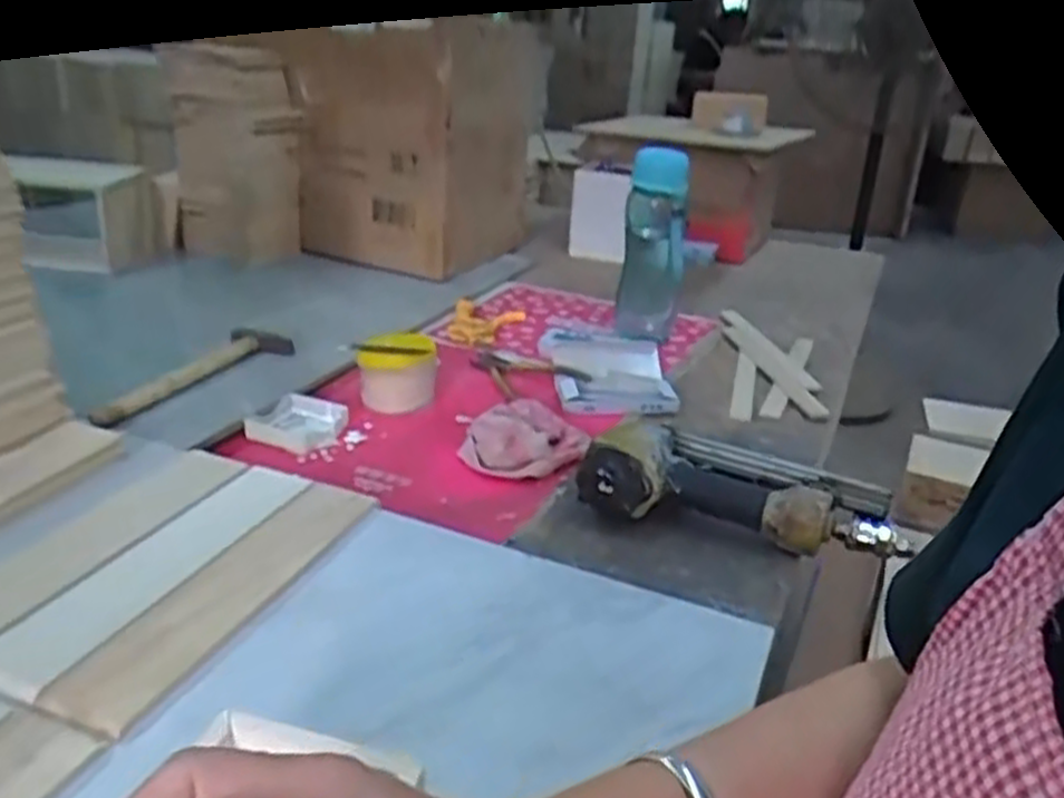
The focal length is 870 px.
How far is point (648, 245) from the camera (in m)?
1.036
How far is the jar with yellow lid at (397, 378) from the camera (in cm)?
90.9
